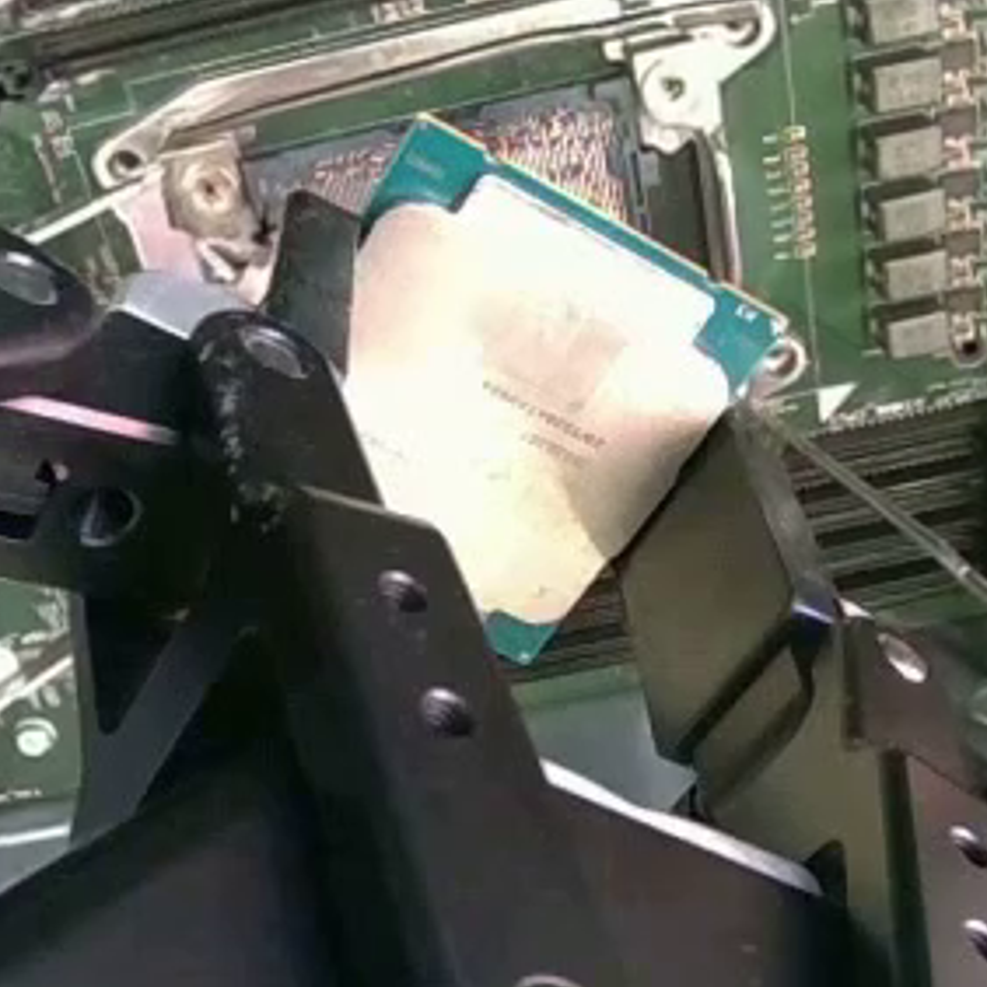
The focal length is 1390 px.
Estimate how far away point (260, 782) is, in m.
0.078
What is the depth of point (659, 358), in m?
0.144
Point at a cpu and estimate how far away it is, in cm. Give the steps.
Location: (540, 432)
Endpoints: (361, 223), (661, 502)
Span in the image = sqrt((661 - 361)^2 + (502 - 223)^2) = 410 px
Actual span ≈ 4.5 cm
Depth = focal length * actual span / span in the image = 1390 * 4.5 / 410 = 15.3 cm
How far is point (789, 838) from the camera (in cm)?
10.6
